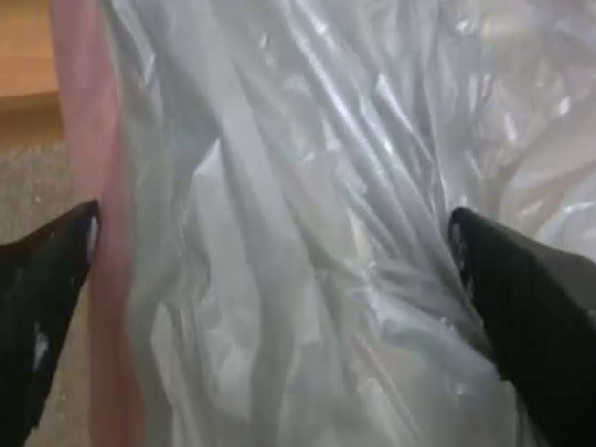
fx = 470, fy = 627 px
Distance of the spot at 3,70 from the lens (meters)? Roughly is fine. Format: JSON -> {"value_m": 0.34}
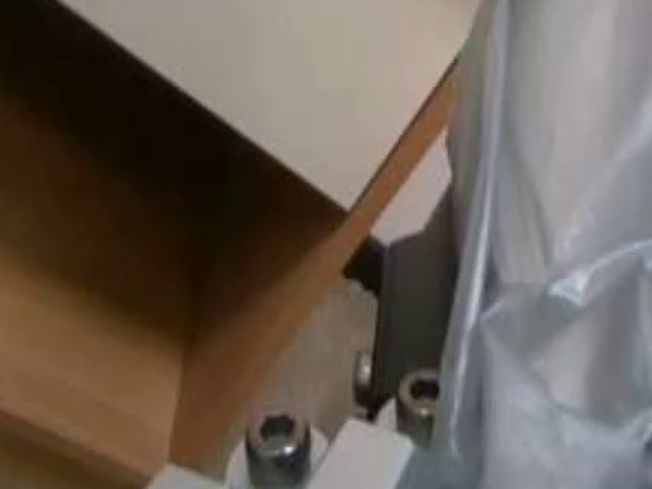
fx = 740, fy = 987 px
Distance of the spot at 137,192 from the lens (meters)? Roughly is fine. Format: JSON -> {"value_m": 0.63}
